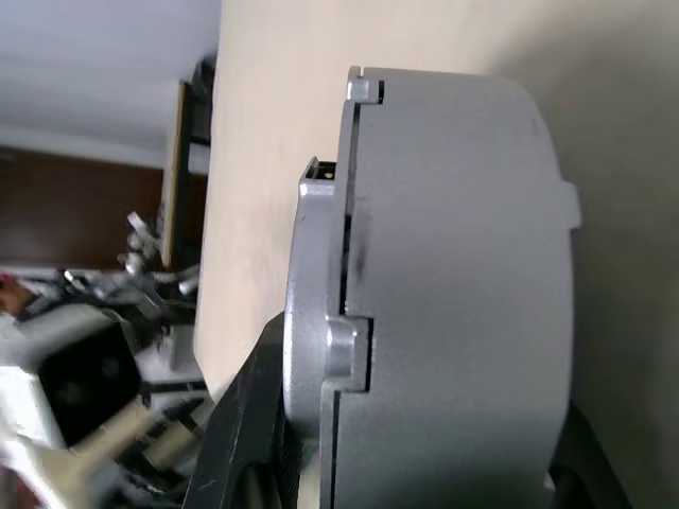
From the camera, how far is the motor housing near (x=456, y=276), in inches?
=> Roughly 2.2 in from the viewpoint.
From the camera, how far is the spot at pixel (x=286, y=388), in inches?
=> Roughly 2.5 in from the viewpoint.
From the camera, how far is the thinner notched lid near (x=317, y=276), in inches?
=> Roughly 2.4 in from the viewpoint.
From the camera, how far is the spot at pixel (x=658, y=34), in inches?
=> Roughly 3.2 in from the viewpoint.
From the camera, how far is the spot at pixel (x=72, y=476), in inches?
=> Roughly 6.1 in from the viewpoint.
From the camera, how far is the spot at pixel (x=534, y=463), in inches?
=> Roughly 2.2 in from the viewpoint.
